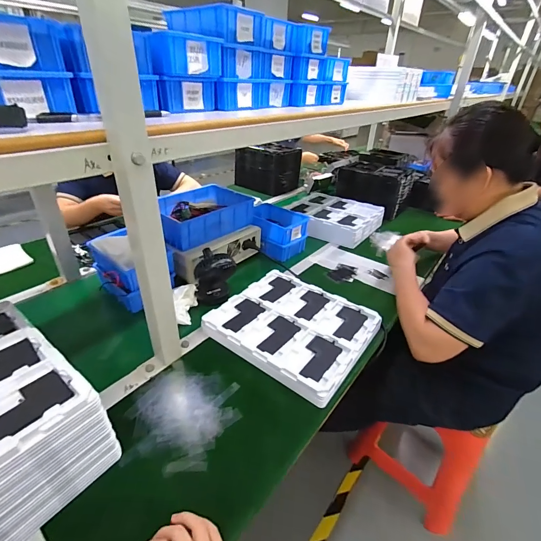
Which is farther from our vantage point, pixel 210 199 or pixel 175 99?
pixel 210 199

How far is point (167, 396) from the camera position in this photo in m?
0.56

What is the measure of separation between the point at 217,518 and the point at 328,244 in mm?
824

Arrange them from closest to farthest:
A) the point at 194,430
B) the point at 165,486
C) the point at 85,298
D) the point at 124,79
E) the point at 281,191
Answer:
the point at 124,79
the point at 165,486
the point at 194,430
the point at 85,298
the point at 281,191

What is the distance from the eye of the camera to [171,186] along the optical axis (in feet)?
4.27

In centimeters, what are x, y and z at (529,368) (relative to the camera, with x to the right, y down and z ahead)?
(58.7, 22.3, 70.6)

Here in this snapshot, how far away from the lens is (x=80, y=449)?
0.41m

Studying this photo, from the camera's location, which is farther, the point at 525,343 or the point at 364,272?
the point at 364,272

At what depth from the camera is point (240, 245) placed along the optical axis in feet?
3.04

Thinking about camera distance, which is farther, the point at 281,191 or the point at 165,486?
the point at 281,191

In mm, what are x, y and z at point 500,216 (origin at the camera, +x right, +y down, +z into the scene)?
(474, -112, 644)

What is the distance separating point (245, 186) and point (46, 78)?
1098mm

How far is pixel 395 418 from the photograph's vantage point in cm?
87.8

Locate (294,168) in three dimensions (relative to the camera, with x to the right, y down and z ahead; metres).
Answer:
(0.118, -0.499, 1.517)

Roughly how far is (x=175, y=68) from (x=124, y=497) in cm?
68.3

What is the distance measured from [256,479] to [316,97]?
37.19 inches

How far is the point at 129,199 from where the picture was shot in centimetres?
44.3

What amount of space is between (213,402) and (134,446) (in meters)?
0.14

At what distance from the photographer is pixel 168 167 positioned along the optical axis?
49.90 inches

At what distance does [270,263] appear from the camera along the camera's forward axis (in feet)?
3.40

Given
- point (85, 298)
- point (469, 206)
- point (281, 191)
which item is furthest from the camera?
point (281, 191)

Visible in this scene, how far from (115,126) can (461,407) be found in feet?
3.09

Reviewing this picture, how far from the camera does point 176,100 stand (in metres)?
0.60
